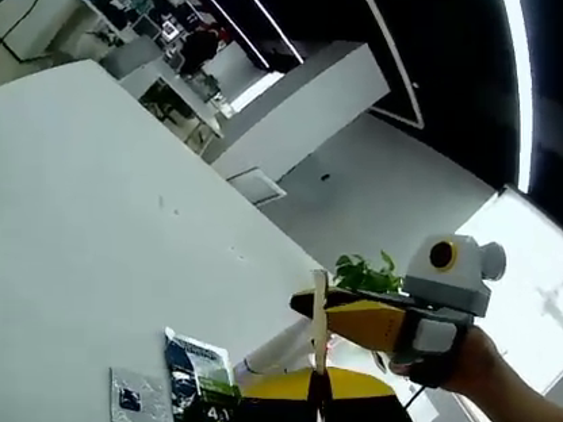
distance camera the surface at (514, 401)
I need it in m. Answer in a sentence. From the lens, the surface at (514, 401) is about 0.17 m away.
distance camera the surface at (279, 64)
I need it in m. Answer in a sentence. From the lens, the surface at (279, 64) is about 5.77 m away.
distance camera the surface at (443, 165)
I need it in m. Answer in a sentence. From the lens, the surface at (443, 165) is about 2.97 m away.
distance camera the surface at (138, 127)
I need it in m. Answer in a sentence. From the lens, the surface at (138, 127) is about 0.79 m away.
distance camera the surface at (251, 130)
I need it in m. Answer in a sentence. From the lens, the surface at (251, 130) is about 2.91 m away.
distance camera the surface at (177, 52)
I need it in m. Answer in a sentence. From the lens, the surface at (177, 52) is about 3.41 m away.
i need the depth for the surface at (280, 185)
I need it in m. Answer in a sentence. The surface at (280, 185) is at a depth of 4.18 m.
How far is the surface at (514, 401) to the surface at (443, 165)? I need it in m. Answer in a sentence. Measured in 3D, the distance from the surface at (514, 401) to the surface at (443, 165) is 3.34 m.
